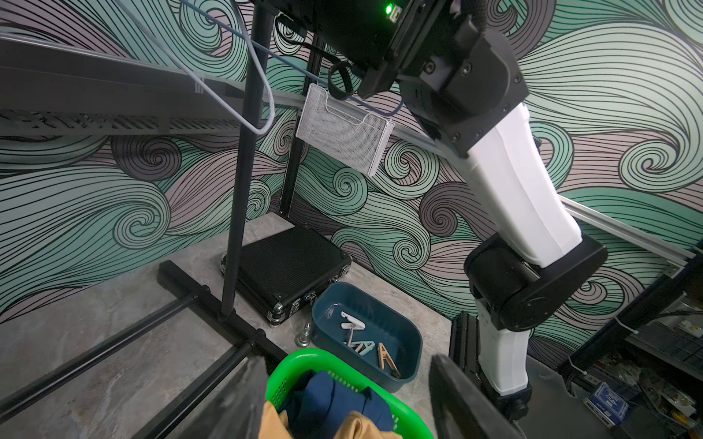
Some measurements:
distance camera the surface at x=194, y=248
660 millimetres
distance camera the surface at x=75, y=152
412 millimetres
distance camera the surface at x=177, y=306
487 millimetres
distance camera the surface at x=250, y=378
78 millimetres
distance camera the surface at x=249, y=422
78 millimetres
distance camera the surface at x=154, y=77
418 millimetres
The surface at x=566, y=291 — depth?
253 millimetres
